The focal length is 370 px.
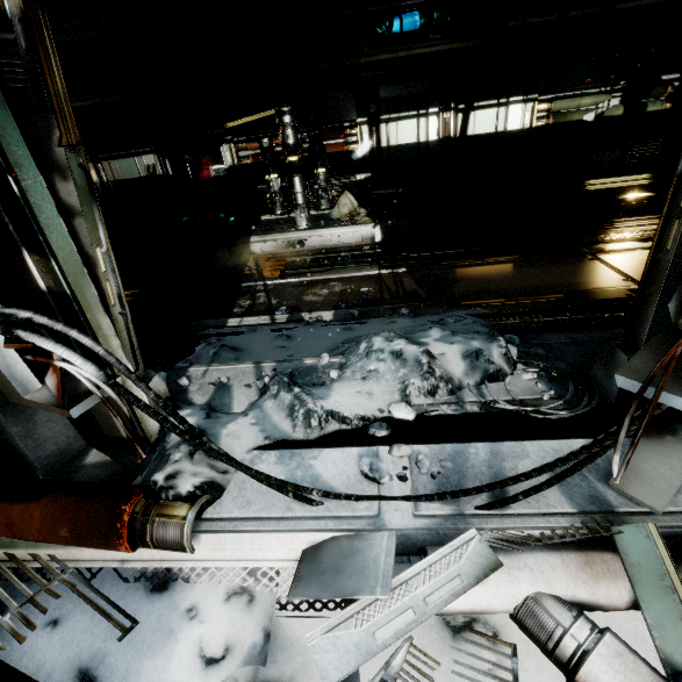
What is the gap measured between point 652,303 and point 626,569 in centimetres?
153

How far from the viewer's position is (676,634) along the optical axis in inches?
61.8

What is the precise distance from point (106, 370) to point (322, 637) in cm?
206

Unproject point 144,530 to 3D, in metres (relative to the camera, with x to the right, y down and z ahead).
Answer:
(-1.10, 1.06, 2.07)

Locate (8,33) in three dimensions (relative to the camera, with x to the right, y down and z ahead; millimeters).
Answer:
(-1599, -1481, 1773)

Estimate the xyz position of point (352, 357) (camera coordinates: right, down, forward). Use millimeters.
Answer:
(107, 151, 3452)

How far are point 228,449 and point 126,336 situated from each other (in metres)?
1.12

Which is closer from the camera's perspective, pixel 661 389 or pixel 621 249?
pixel 661 389

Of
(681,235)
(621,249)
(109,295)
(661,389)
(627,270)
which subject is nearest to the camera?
(661,389)

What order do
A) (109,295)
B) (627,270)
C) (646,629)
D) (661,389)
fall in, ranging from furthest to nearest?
(627,270) > (109,295) > (646,629) > (661,389)

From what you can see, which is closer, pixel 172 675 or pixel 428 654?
pixel 428 654

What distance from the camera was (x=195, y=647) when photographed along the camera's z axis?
1.85m

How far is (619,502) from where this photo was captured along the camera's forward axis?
202 cm

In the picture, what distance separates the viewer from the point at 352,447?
2580 millimetres

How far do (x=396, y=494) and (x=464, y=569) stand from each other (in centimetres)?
54

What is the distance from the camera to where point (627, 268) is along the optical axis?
5681 mm

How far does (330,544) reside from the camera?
202 centimetres

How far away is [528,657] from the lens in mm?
1734

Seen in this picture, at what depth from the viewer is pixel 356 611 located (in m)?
1.65

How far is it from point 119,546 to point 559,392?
10.2 feet

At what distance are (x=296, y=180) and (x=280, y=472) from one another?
23.6ft

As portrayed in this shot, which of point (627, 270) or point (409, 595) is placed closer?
point (409, 595)

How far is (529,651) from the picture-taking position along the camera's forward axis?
1.75 meters
